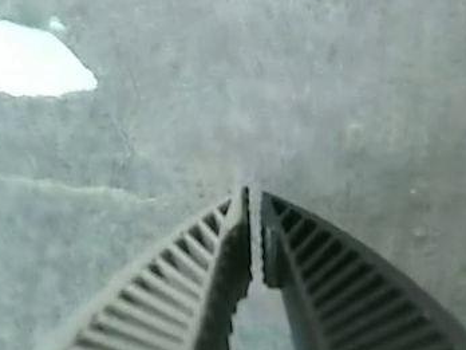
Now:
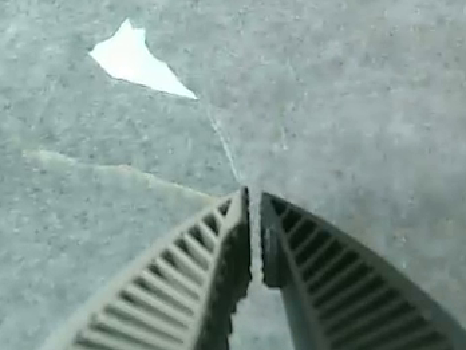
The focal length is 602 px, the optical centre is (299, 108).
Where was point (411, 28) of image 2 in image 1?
[243, 24]
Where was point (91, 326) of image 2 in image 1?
on the gripper
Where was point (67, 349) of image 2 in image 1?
on the gripper
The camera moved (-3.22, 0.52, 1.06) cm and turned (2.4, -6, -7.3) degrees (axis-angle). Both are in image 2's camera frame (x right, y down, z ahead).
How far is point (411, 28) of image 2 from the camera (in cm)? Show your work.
Same point in image 1: (243, 24)
Lens distortion: small
Corrected for the turn = (243, 24) rotated by (-2.4, 6, 7.3) degrees = (316, 47)
Disparity in x = 316 − 411 = -95 px
Pixels from centre = 316 − 299 = 17 px
Depth = (focal length × move right − pixels from centre × move ahead) / disparity = (602 × (-3.22) − 17 × 1.06) / (-95) = (-1938.44 − 18.02) / (-95) = -1956.46 / (-95) = 20.6 cm
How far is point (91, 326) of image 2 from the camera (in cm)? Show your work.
Same point in image 1: it moves with the camera, so can't triangulate
Estimated depth ≈ 9.1 cm
